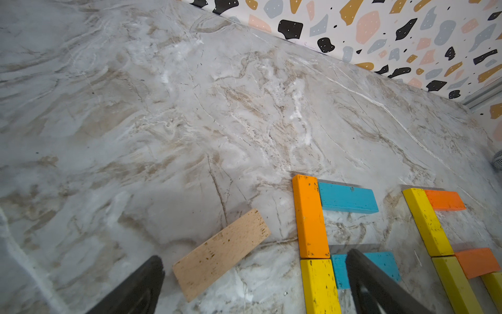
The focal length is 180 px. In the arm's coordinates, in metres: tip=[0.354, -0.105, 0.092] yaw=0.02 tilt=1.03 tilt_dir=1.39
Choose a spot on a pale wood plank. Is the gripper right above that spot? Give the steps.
Pale wood plank: at (221, 253)
Where the gripper would land: (223, 266)
Error right in the image ≈ -0.003 m
Error up in the image ≈ 0.010 m
Image right, in the arm's axes = (cos(yaw), sin(yaw)) = (cos(0.02), sin(0.02)) = (1.000, 0.020)
Image up, in the arm's axes = (-sin(yaw), cos(yaw)) = (-0.020, 1.000)
Move = error right * image right + error up * image up = -0.003 * (1.000, 0.020) + 0.010 * (-0.020, 1.000) = (-0.003, 0.010) m
Target = tip + move = (0.354, -0.105) + (-0.003, 0.010) = (0.351, -0.095) m
Distance to move = sqrt((-0.003)^2 + 0.010^2) = 0.010 m
Lined up (within 0.02 m)? 0.010 < 0.02, so yes
